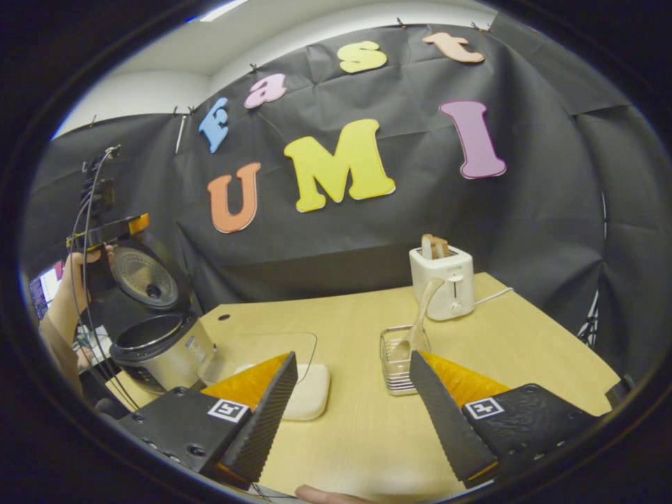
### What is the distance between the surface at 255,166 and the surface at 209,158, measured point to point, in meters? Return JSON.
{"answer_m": 0.292}

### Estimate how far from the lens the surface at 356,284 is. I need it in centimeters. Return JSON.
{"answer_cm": 79.7}

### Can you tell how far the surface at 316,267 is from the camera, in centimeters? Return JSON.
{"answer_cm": 82.5}

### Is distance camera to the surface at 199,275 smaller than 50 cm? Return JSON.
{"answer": false}

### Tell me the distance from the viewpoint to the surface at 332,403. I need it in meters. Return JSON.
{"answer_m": 0.297}

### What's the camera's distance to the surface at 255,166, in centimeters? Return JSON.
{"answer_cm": 81.4}

